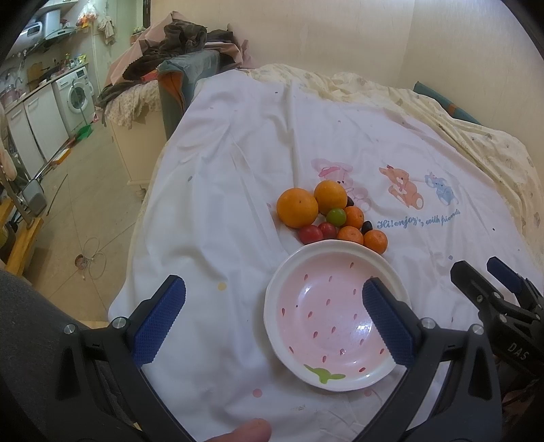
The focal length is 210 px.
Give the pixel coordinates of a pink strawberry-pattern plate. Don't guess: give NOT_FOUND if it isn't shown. <272, 323>
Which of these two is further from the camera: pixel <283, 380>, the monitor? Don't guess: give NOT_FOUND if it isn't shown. NOT_FOUND
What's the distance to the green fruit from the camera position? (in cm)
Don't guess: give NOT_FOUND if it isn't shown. ~31.6 cm.
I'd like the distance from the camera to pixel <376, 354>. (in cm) ~19.5 cm.
